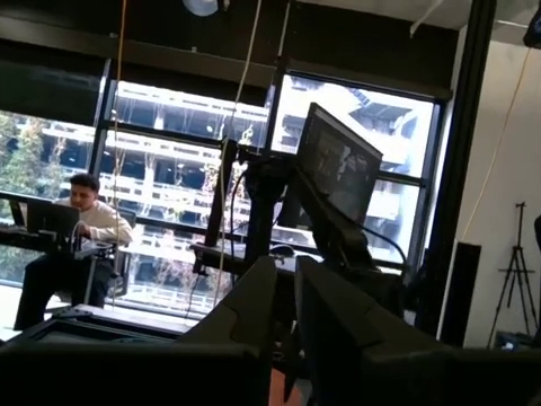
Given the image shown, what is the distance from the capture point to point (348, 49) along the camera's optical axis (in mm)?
3314

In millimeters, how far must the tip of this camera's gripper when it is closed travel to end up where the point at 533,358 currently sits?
77

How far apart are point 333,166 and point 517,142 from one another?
2.883 meters

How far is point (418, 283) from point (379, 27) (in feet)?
10.503

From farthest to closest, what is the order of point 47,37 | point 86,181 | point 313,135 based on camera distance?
point 47,37 → point 86,181 → point 313,135

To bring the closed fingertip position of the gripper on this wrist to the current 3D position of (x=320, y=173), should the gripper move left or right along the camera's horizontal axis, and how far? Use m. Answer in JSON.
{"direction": "right", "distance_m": 0.146}

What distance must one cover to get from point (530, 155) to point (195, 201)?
2.963 m

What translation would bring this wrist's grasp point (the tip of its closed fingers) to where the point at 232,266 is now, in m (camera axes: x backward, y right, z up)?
(-1.034, -0.125, -0.180)

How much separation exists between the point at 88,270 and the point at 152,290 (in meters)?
1.116

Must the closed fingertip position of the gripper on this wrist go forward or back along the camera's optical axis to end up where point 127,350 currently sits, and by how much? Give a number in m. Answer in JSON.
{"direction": "back", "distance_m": 0.076}

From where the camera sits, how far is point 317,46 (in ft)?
10.770

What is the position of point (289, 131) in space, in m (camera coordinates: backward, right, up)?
(-3.391, 0.162, 0.659)

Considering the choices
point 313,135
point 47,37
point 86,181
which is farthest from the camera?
point 47,37

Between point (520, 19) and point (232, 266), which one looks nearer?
point (232, 266)

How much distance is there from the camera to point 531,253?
10.880 ft

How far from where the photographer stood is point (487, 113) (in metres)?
3.257

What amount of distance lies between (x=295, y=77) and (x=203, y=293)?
2.145 metres

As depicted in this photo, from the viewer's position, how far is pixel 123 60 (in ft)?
10.090

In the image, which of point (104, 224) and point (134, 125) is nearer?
point (104, 224)

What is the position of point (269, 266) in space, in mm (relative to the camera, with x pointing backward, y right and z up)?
(-96, 0, -17)

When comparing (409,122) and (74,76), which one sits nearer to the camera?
(74,76)

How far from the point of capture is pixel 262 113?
3.276 meters

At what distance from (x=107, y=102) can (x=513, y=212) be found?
3.695 metres

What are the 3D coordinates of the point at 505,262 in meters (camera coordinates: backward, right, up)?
(-3.321, 2.068, -0.524)

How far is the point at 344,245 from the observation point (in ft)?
1.877

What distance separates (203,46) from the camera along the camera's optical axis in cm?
315.9

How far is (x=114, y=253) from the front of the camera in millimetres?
2375
